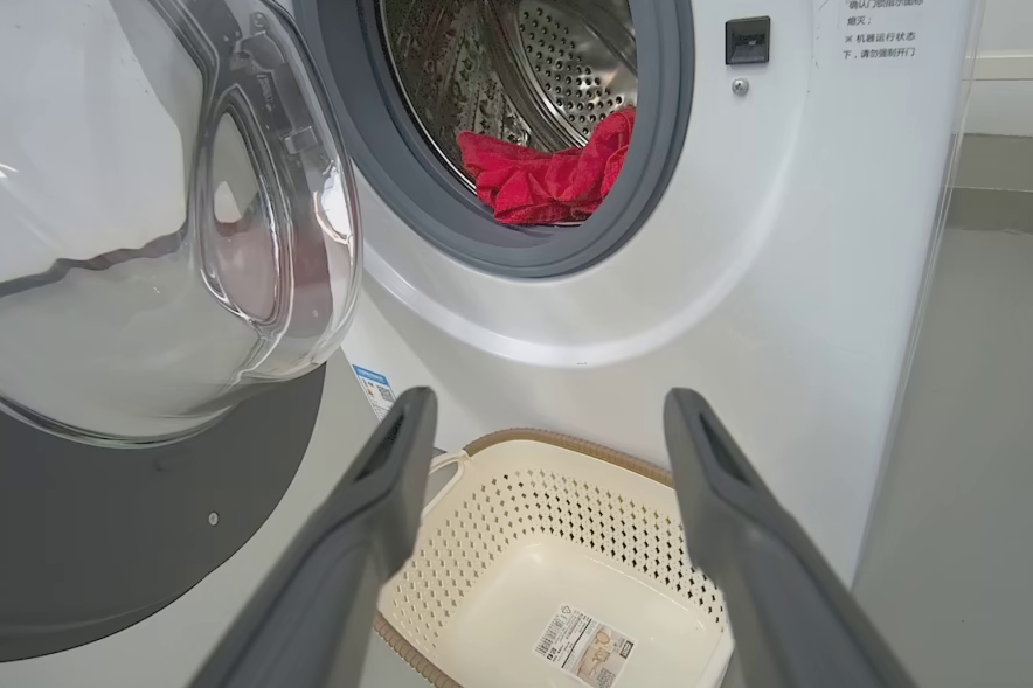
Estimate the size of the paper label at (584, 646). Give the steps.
True span ≈ 7.8 cm
Edges: (548, 626), (622, 668)
Span in pixels = √((622 − 548)² + (668 − 626)²) = 85 px
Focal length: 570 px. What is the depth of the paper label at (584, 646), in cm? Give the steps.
Distance from the camera = focal length × true span ÷ span in pixels = 570 × 7.8 ÷ 85 = 52.3 cm
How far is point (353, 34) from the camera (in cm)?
48.5
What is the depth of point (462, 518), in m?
0.579
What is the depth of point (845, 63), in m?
0.256
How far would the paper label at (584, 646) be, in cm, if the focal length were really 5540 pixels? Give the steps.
Distance from the camera = focal length × true span ÷ span in pixels = 5540 × 7.8 ÷ 85 = 508.4 cm
